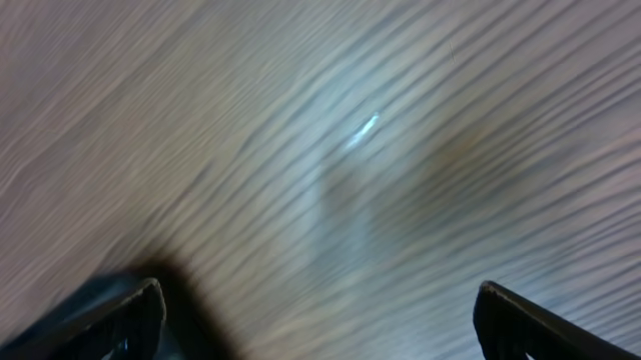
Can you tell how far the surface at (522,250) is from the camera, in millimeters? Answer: around 187 millimeters
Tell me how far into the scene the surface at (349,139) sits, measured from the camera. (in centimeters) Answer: around 20.4 centimeters
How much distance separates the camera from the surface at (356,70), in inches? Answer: around 7.7 inches
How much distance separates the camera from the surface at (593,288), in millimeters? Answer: around 181 millimeters
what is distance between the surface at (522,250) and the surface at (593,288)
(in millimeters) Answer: around 42 millimeters
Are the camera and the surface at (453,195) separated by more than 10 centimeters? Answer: yes
